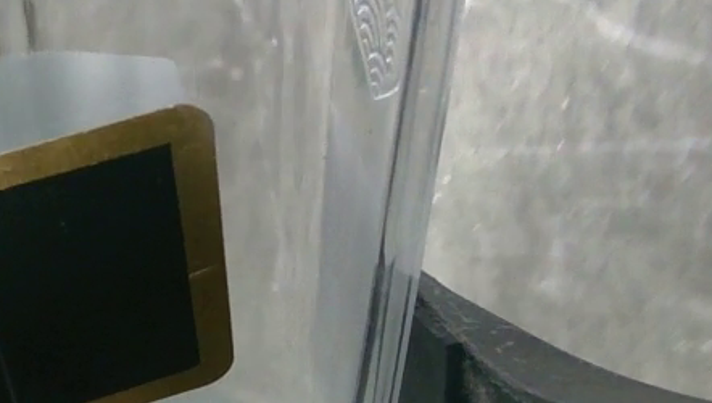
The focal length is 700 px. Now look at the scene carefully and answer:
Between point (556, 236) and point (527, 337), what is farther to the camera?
point (556, 236)

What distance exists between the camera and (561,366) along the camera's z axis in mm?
90

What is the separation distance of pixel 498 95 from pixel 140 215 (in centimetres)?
25.2

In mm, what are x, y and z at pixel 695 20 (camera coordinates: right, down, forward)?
(131, -72, 296)

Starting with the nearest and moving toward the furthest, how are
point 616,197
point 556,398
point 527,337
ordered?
point 556,398
point 527,337
point 616,197

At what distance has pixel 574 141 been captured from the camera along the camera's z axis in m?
0.295

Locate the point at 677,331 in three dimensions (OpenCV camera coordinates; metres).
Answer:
(0.108, 0.044, 0.264)

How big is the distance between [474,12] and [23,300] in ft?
0.927

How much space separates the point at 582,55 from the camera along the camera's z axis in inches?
12.01

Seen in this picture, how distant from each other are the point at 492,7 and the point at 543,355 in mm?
256

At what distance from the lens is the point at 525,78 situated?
309 millimetres

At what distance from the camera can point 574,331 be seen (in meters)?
0.273

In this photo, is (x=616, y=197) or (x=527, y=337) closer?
(x=527, y=337)

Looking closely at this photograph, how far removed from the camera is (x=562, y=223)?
0.286m

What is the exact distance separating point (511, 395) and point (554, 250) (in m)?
0.208

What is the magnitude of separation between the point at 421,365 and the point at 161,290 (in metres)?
0.049

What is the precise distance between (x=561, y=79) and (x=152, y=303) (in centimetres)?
25.4

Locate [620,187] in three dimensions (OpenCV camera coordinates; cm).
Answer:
(9.8, -0.6, 28.4)

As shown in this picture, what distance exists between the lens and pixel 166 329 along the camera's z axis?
0.086 meters

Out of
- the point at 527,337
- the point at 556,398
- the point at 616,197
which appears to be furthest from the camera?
the point at 616,197

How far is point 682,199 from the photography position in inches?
10.89

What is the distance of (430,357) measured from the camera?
110mm
